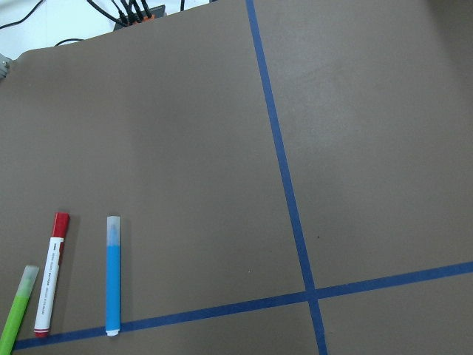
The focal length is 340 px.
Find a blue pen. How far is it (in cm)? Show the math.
Position in the image: (112, 302)
Edges: (113, 216), (113, 336)
Size in the image = 336 − 216 = 120 px
True size ≈ 13.5 cm
Depth = focal length × true size ÷ size in the image = 340 × 13.5 ÷ 120 = 38.2 cm
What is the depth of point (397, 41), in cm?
41.7
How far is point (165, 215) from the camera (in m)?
0.41
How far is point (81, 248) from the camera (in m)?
0.42
